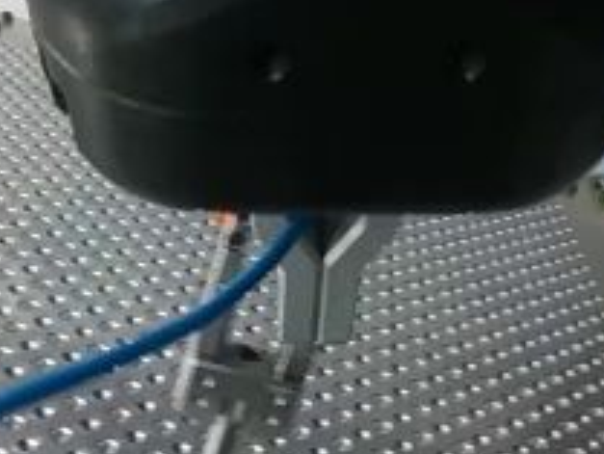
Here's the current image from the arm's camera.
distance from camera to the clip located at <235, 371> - 22.2 cm
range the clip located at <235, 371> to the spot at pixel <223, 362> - 0.4 cm
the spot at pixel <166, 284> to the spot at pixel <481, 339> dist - 18.5 cm
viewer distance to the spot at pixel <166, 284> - 46.9 cm
